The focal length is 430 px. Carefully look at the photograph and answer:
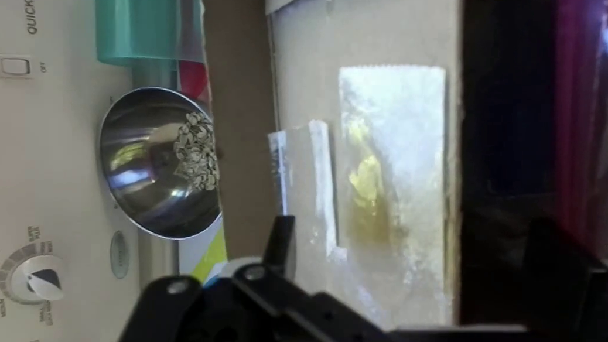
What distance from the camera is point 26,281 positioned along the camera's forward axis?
35.1cm

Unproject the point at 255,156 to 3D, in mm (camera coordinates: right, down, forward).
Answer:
(-23, -7, 203)

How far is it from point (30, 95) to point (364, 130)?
0.29 m

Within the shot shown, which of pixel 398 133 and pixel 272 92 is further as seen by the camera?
pixel 272 92

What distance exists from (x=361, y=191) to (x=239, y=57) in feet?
0.28

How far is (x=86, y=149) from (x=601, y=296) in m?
0.37

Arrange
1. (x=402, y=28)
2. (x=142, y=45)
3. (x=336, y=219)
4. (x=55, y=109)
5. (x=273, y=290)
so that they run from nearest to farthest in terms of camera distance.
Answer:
(x=273, y=290) < (x=402, y=28) < (x=336, y=219) < (x=142, y=45) < (x=55, y=109)

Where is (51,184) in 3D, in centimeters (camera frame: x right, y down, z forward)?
(-19.9, 1.1, 35.1)

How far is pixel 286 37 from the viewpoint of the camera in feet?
0.61

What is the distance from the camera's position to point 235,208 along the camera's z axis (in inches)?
7.95

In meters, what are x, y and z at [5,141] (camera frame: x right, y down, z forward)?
(-0.215, -0.021, 0.324)

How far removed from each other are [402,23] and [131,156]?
27.3 cm

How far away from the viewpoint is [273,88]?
201 mm

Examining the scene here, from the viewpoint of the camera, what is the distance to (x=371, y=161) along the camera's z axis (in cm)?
14.6

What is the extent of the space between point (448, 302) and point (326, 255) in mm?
61

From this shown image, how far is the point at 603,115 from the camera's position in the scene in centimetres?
13.3

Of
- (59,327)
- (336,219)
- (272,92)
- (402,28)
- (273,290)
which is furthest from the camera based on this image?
(59,327)

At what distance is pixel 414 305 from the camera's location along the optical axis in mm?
141

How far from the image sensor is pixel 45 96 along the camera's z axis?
33.3 centimetres

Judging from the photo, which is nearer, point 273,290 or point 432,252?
point 273,290

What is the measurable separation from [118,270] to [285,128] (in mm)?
291

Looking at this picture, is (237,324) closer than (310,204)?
Yes

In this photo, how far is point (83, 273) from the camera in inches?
15.17
